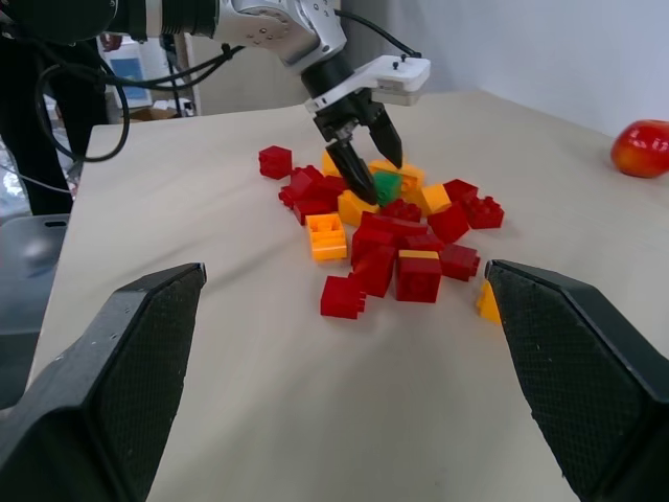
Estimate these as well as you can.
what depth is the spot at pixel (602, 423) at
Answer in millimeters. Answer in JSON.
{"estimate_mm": 64}
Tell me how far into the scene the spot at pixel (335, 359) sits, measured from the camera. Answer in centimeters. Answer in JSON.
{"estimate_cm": 27.0}
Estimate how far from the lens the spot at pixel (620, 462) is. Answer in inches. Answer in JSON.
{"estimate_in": 2.4}
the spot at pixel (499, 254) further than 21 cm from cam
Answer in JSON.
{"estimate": true}
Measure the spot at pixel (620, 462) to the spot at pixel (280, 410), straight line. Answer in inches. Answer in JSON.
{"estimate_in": 7.8}
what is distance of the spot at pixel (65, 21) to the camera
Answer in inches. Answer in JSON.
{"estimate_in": 10.5}
